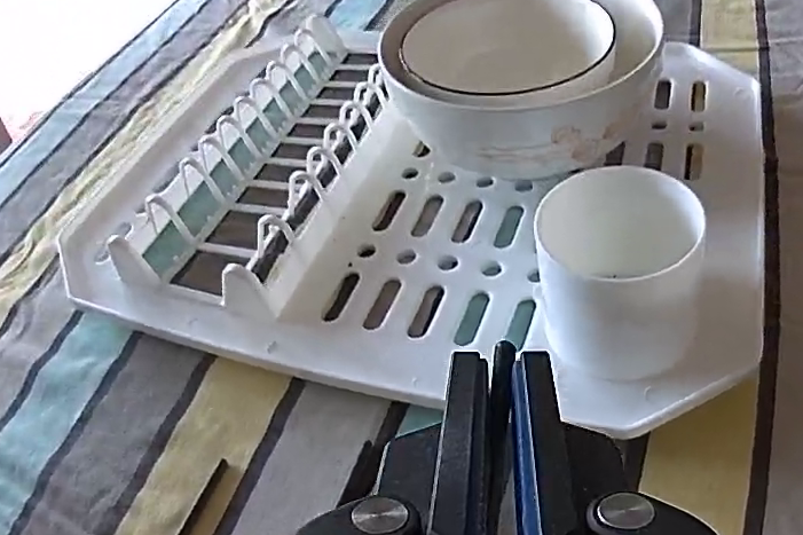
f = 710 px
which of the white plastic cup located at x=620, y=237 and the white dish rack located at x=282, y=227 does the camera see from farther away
It would be the white dish rack.

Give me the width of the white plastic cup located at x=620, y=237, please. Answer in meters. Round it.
Maybe 0.06 meters.

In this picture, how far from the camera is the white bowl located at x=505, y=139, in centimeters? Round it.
It's 33 centimeters away.

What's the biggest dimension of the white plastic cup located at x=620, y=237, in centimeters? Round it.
Approximately 9 centimeters.

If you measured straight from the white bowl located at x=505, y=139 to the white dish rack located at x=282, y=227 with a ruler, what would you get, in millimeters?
Looks like 118 millimeters.

